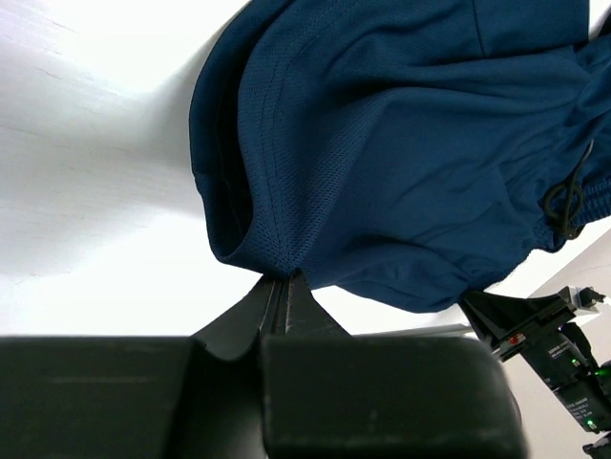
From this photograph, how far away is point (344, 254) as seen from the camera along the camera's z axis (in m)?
0.295

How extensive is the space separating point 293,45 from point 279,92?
0.023m

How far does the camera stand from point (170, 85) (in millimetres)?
164

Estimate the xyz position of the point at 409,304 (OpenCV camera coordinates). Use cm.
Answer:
(13.0, 8.4, 44.0)

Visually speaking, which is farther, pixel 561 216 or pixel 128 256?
pixel 561 216

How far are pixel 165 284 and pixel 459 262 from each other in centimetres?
32.2

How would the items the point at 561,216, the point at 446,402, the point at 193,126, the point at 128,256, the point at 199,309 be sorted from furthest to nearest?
the point at 561,216 → the point at 199,309 → the point at 128,256 → the point at 193,126 → the point at 446,402

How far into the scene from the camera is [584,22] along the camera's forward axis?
0.269m

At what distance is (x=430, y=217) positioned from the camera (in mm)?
333

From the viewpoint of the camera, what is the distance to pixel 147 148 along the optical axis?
0.180 meters

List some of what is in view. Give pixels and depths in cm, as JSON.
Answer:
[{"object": "dark drawstring", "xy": [568, 196], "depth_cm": 43.1}]

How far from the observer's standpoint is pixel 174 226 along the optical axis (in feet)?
0.723

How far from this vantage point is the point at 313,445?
2.9cm

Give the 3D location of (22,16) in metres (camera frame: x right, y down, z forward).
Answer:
(-0.094, -0.074, 0.127)

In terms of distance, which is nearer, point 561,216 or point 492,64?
point 492,64

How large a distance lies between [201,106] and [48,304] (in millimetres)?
151

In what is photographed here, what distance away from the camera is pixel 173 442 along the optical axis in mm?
35

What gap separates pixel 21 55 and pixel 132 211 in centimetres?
8.6
